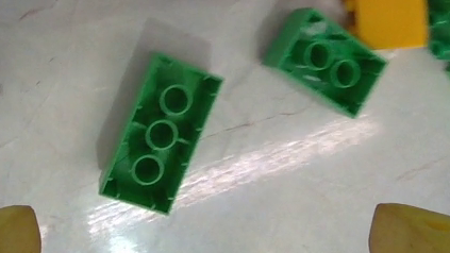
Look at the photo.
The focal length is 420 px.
Is the green lego at (314, 51) skinnier than 2 cm? (yes/no)
no
How far should the green lego at (314, 51) move left/right, up/down and forward/back, in the camera's frame, to reach where the yellow brick at (389, 10) is? I need it in cm. Roughly is fine.
right 3 cm, then up 2 cm, then back 0 cm
